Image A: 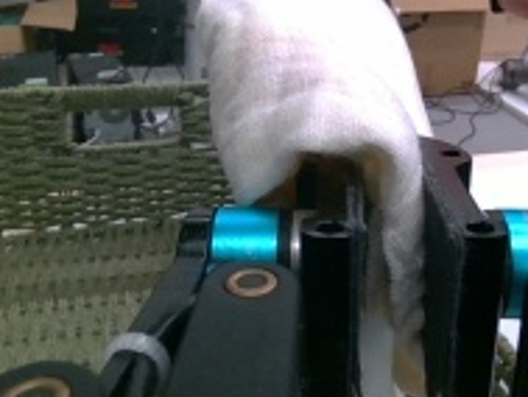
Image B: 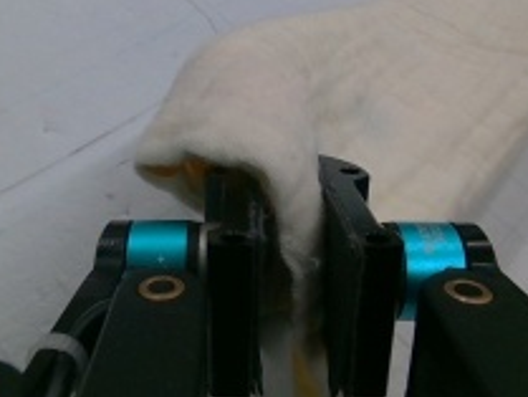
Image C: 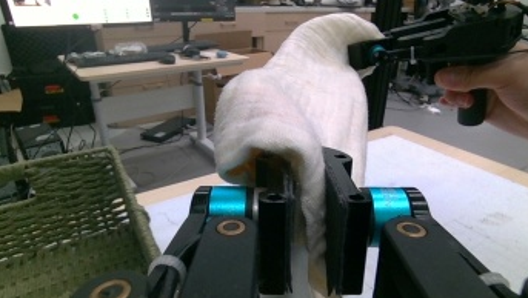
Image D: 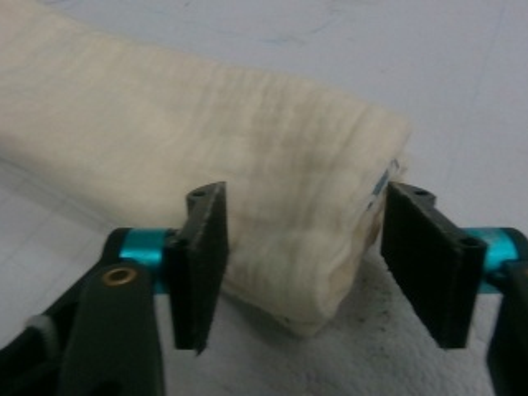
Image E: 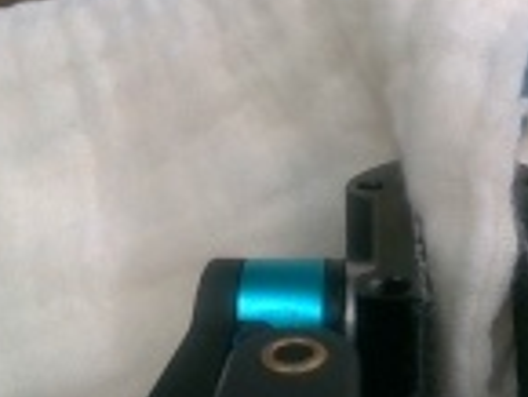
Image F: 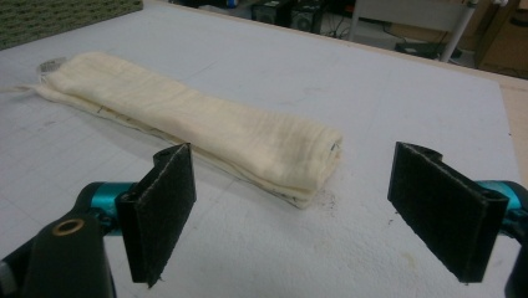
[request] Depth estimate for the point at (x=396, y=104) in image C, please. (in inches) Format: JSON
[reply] {"value_in": 123}
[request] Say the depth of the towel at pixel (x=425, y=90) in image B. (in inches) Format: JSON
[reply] {"value_in": 7}
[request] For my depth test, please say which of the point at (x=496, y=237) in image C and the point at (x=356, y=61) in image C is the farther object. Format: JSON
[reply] {"value": "point at (x=496, y=237) in image C"}
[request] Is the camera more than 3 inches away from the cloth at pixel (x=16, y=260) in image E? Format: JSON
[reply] {"value": true}
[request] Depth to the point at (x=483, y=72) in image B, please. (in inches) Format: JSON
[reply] {"value_in": 8}
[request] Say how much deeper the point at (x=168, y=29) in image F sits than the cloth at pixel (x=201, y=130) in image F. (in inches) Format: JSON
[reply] {"value_in": 9}
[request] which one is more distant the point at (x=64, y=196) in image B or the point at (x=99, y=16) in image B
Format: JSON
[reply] {"value": "point at (x=99, y=16) in image B"}
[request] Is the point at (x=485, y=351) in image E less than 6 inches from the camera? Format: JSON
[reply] {"value": true}
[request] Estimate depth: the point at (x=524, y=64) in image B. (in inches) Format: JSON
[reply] {"value_in": 8}
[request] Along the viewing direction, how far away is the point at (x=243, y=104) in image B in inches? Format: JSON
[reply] {"value_in": 4}
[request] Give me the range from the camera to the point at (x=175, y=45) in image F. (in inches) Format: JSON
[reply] {"value_in": 15}
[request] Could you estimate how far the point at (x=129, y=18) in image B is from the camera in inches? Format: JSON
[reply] {"value_in": 8}
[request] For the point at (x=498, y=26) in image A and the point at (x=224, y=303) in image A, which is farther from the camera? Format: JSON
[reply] {"value": "point at (x=498, y=26) in image A"}
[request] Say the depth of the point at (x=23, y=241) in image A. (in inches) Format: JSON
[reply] {"value_in": 18}
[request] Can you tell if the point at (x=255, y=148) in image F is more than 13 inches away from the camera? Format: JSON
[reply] {"value": false}
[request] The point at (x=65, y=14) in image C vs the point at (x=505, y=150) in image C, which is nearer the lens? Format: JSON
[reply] {"value": "point at (x=65, y=14) in image C"}
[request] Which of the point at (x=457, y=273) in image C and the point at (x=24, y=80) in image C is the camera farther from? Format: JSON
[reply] {"value": "point at (x=24, y=80) in image C"}
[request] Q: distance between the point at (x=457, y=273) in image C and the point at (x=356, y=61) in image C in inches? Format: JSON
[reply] {"value_in": 11}
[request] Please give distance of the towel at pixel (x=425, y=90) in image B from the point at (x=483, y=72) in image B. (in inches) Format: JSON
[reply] {"value_in": 1}
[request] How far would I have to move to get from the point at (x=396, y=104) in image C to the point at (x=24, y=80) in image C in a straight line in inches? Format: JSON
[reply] {"value_in": 120}
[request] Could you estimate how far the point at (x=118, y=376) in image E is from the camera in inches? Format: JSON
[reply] {"value_in": 6}
